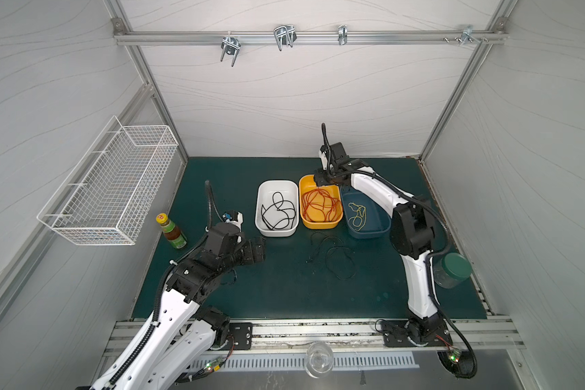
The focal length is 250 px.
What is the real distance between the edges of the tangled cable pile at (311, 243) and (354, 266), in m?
0.17
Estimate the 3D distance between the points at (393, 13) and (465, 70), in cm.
37.0
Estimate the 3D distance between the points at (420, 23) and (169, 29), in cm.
82.1
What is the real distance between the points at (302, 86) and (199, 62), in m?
0.38
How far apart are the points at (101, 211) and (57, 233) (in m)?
0.11
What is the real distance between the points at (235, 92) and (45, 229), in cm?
71.2
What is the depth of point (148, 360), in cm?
41.7
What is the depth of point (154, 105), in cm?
99.8
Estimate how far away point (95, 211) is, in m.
0.66
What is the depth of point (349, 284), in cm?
85.6
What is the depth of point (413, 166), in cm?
123.2
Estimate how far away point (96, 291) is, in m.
0.69
